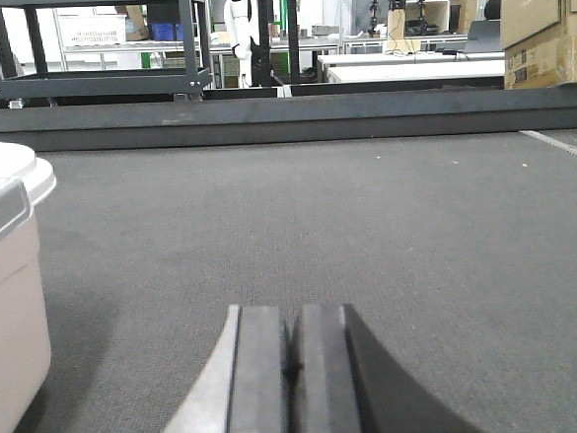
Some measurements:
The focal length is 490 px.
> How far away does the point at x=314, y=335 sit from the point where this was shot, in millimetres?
97 millimetres
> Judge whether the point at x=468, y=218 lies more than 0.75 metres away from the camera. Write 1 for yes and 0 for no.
0
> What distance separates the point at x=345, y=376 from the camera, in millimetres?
86 millimetres
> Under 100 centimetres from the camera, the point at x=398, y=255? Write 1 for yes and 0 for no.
1
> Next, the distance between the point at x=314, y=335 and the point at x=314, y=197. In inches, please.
21.5 inches
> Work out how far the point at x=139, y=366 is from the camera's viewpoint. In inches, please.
13.2 inches
